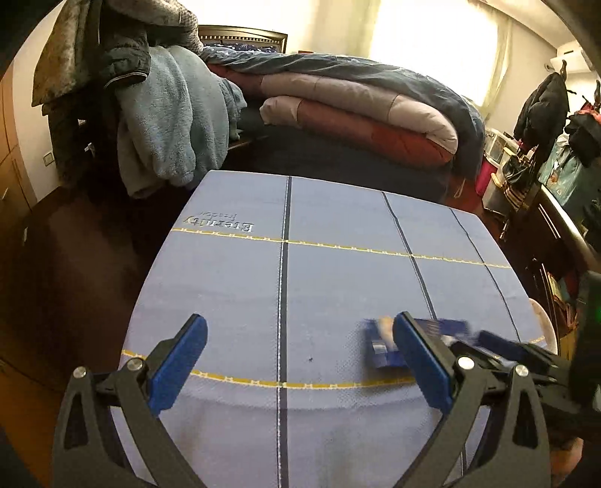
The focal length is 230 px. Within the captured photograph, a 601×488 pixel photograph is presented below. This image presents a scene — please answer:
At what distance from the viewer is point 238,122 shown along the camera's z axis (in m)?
0.647

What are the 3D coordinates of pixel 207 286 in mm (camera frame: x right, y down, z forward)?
(-90, 35, 206)

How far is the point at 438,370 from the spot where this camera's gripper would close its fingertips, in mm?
84

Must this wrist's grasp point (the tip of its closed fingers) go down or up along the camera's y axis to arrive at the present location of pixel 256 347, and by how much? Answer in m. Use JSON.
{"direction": "down", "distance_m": 0.045}

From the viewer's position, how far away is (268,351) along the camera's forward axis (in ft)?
0.568

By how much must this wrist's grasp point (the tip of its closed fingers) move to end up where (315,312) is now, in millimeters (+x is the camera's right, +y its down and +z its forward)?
(13, 22, 75)

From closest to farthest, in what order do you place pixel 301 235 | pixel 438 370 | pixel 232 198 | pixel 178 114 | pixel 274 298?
pixel 438 370, pixel 274 298, pixel 301 235, pixel 232 198, pixel 178 114

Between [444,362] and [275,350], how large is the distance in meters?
0.139

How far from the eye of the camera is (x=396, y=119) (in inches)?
17.16

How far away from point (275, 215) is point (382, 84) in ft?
1.435

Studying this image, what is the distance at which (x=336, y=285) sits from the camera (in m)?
0.230

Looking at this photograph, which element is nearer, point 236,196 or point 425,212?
point 236,196

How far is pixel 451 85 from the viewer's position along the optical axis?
1.784m

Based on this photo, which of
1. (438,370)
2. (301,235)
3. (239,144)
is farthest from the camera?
(239,144)

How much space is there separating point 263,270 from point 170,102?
40.3 cm

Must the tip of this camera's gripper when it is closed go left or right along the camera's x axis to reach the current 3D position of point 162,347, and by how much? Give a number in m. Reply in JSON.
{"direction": "left", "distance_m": 0.056}

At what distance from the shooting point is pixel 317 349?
181mm

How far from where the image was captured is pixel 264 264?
0.773 feet

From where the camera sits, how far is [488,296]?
24.7 centimetres

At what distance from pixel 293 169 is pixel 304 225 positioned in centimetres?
42.4

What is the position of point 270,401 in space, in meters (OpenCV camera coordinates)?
(-0.023, 0.113, 0.145)

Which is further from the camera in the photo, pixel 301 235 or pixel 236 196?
pixel 236 196

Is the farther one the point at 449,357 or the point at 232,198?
the point at 232,198

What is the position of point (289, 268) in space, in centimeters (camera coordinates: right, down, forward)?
(-1.3, 2.0, 23.7)

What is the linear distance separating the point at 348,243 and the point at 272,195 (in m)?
0.130

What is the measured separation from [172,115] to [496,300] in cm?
65.3

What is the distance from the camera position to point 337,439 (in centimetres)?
12.7
